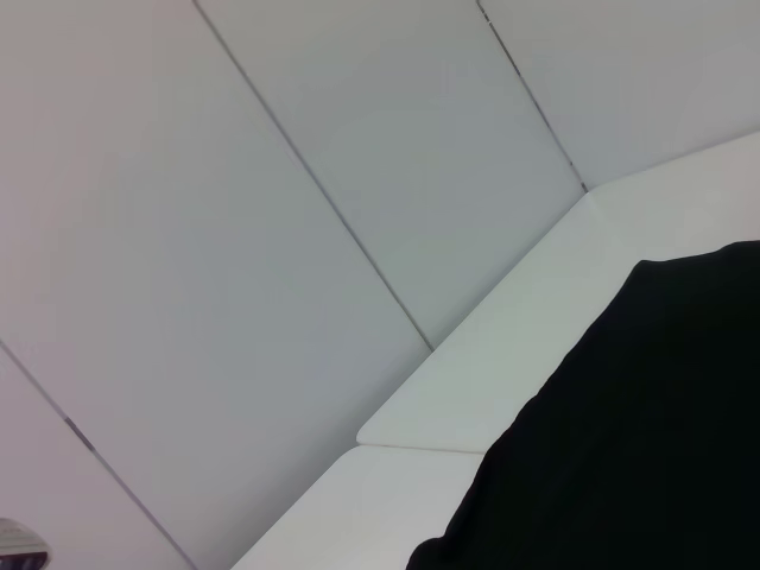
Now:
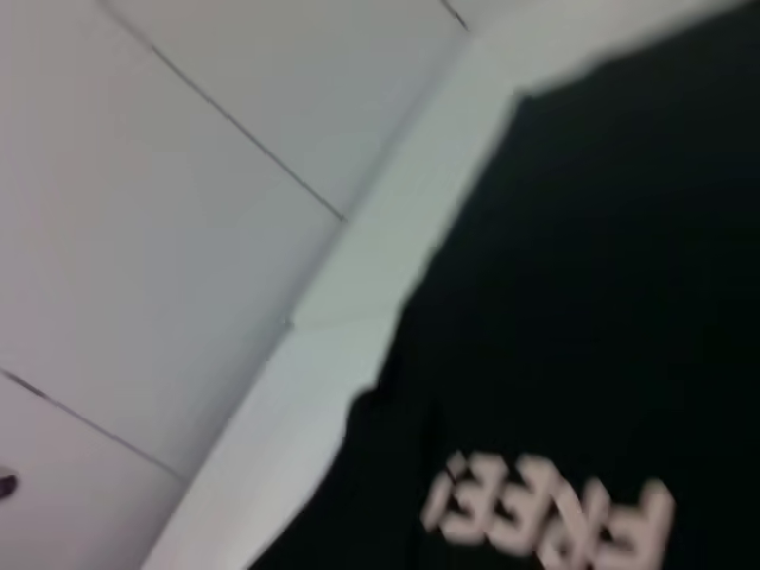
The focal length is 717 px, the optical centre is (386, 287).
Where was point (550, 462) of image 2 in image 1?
out of view
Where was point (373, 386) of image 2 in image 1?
[441, 535]
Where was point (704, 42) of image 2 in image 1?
out of view
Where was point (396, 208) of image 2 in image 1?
[487, 345]
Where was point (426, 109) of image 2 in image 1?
[531, 255]
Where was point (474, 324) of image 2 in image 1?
[569, 494]
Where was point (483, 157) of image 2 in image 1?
[593, 314]
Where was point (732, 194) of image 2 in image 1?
out of view
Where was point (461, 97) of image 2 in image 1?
[571, 251]
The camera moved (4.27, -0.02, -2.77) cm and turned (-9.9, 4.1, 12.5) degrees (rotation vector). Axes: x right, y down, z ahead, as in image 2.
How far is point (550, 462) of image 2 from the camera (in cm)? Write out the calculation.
Match in image 1: out of view, so can't triangulate
Depth ≈ 41.7 cm
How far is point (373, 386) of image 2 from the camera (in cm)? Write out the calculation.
Match in image 1: (441, 535)
Lens distortion: small
With the camera's turn undone = (441, 535) rotated by (9.9, -4.1, -12.5) degrees = (425, 392)
Disparity in x = 425 - 373 = 52 px
Pixels from centre = 425 - 386 = 39 px
Depth = (focal length · move right - pixels from centre · move ahead) / disparity = (717 · 4.27 - 39 · (-2.77)) / 52 = (3061.59 - (-108.03)) / 52 = 3169.62 / 52 = 61.0 cm
